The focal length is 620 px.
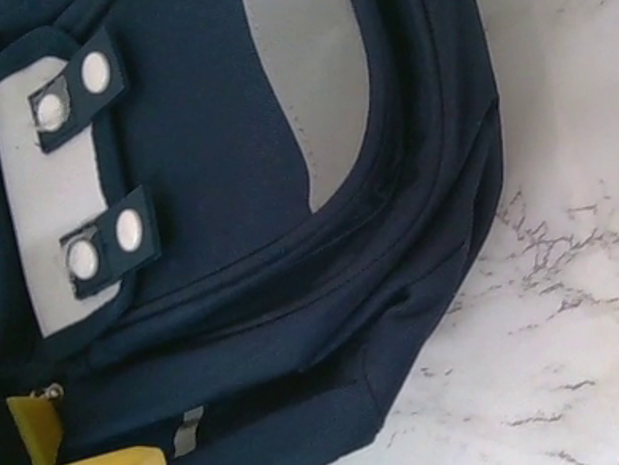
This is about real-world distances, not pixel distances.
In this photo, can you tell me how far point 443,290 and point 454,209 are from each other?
0.022 metres

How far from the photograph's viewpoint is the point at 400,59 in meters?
0.169

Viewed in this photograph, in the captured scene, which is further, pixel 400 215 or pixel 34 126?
pixel 34 126

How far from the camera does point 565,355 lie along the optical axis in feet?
0.565

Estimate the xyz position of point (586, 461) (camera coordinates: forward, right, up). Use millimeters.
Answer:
(167, 78, -65)

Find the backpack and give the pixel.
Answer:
(198,250)

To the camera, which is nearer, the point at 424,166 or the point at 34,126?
the point at 424,166

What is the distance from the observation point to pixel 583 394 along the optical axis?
0.552 ft

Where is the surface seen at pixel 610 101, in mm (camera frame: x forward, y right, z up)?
(168, 86, 38)

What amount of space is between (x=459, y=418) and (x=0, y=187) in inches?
7.76

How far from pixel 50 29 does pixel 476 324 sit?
0.638 feet

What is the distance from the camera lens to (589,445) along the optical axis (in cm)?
16.7

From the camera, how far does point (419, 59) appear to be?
0.165 m

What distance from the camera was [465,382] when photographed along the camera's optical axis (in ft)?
0.627

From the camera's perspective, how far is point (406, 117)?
0.169 meters

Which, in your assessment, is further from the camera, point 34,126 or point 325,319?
point 34,126

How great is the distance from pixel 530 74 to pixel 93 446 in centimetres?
18.7

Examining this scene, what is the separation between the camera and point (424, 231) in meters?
0.167
